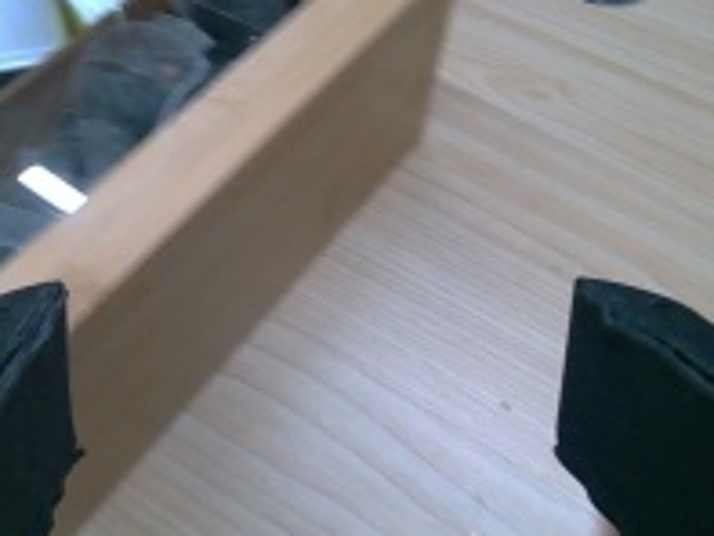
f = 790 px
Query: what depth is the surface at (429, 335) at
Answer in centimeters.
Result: 27.2 cm from the camera.
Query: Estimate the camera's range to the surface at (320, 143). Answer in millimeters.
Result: Looks like 235 mm.
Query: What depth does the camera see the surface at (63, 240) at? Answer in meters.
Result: Roughly 0.173 m.
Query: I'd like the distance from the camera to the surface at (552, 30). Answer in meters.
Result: That's 0.373 m.
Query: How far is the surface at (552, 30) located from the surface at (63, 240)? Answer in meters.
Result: I'd say 0.272 m.
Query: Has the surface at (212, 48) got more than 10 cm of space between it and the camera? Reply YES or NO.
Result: YES.
